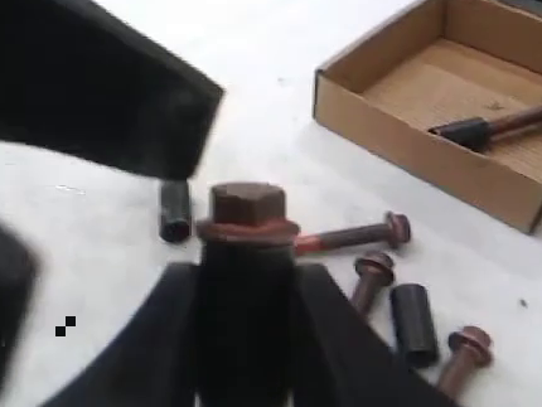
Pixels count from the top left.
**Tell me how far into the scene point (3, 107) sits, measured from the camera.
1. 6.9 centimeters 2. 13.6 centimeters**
2

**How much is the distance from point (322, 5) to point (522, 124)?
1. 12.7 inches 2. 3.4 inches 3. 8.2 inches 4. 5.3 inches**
3

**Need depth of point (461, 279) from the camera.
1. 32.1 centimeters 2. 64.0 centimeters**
1

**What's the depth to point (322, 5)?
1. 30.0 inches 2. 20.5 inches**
2

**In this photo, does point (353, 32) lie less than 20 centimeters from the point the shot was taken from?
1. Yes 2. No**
2

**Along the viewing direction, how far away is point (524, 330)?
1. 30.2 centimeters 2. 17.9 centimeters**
1

